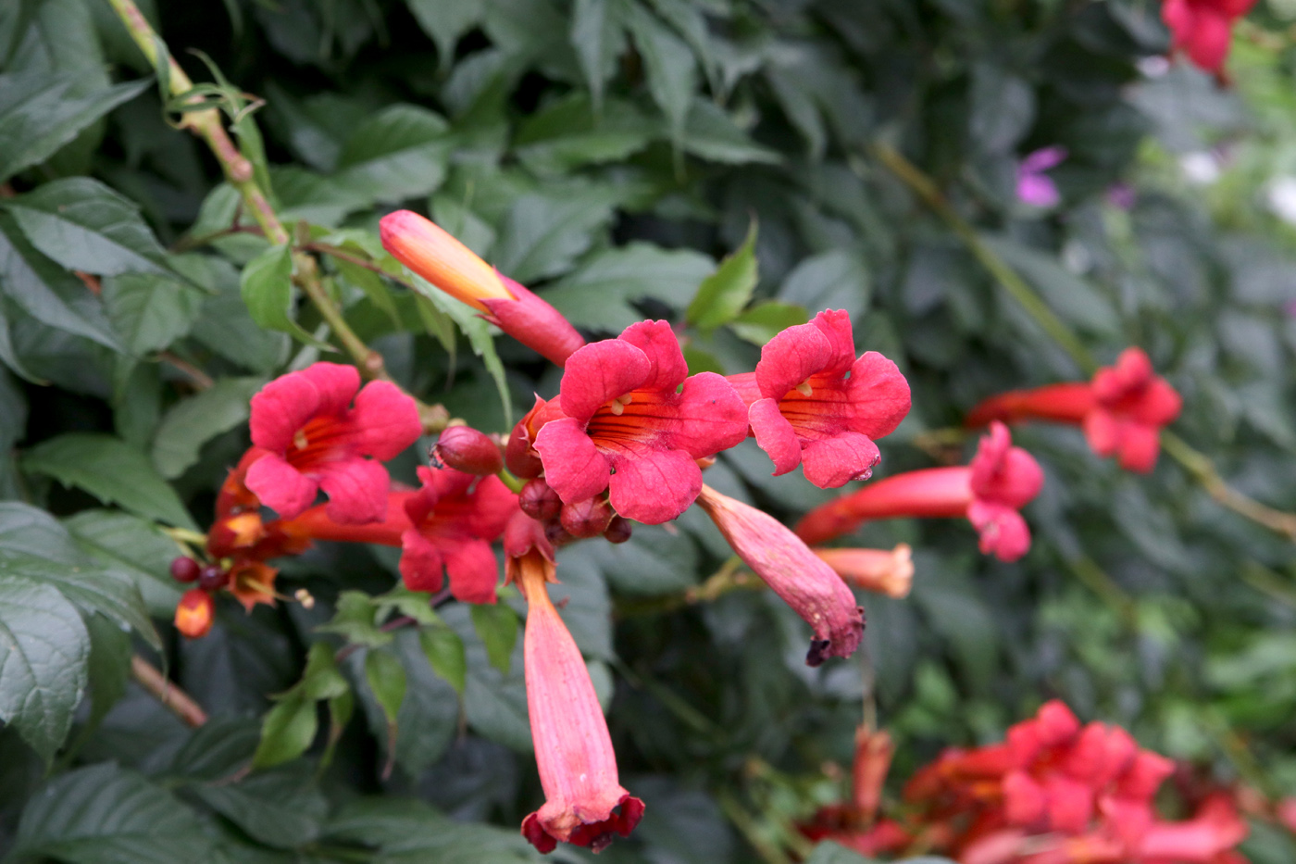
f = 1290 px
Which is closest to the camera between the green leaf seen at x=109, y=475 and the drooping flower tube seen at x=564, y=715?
It's the drooping flower tube.
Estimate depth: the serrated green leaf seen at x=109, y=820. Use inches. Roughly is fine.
13 inches.
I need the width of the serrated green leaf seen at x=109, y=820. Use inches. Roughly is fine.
That'd be about 1 inch.
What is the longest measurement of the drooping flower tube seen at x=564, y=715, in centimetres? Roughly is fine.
Around 7 centimetres, longest side.
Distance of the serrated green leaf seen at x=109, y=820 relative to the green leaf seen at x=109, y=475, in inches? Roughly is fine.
About 4 inches apart.
